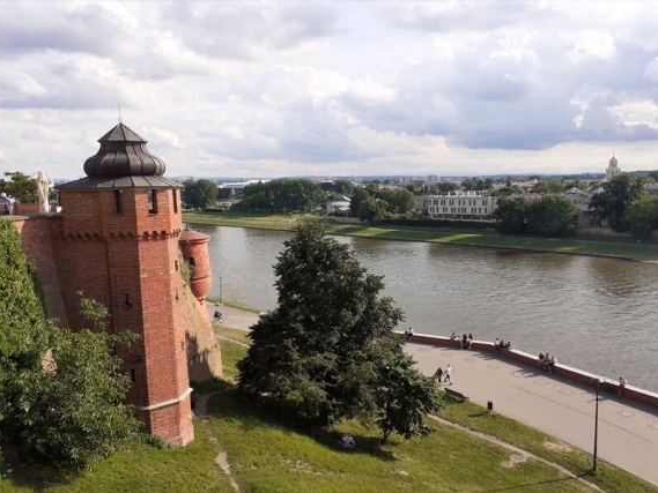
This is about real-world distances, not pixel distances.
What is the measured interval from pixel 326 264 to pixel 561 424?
12.6m

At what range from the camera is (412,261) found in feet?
249

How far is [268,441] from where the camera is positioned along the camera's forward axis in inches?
748

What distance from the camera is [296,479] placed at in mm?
16690

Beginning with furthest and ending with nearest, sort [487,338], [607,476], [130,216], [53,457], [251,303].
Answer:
[251,303]
[487,338]
[607,476]
[130,216]
[53,457]

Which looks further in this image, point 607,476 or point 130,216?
point 607,476

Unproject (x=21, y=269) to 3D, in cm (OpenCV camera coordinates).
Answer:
(-867, 65, 1626)

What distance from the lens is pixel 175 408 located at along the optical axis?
18.3 m

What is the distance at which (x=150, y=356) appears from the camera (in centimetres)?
1799

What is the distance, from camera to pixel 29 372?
14.1 meters

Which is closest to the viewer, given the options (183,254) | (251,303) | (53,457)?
(53,457)

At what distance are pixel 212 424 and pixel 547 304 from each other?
36661mm

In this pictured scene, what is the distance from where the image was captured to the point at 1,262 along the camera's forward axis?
15411 millimetres

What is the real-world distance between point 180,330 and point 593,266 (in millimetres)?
63161

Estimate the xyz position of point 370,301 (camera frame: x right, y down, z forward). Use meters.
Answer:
(1.77, 2.36, 24.21)

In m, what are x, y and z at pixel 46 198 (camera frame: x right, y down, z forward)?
(-9.35, -1.61, 19.12)

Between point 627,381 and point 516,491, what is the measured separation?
15565 millimetres

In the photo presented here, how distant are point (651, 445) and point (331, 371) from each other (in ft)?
44.1

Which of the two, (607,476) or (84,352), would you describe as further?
(607,476)

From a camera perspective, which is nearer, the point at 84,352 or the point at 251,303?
the point at 84,352

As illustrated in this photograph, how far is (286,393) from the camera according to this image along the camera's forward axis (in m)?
20.5

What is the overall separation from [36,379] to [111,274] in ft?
14.3

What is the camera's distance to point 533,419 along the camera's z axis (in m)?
25.6
